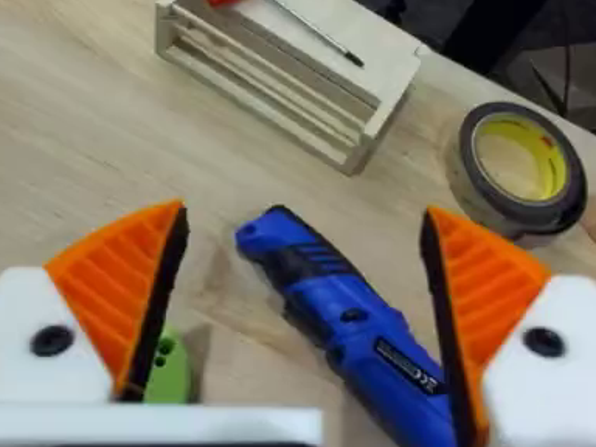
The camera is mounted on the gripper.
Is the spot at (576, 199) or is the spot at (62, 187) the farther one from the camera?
the spot at (576, 199)
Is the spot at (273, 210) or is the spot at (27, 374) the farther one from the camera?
the spot at (273, 210)
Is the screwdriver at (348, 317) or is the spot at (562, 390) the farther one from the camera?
the screwdriver at (348, 317)
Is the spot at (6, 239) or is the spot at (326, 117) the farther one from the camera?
the spot at (326, 117)
